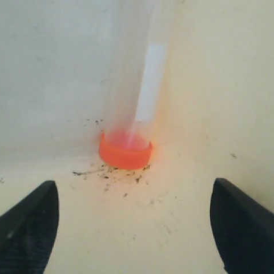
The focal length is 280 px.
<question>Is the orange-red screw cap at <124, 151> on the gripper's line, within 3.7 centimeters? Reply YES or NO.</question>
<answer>YES</answer>
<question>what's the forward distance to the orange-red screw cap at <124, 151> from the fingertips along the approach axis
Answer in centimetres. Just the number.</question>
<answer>7.6</answer>
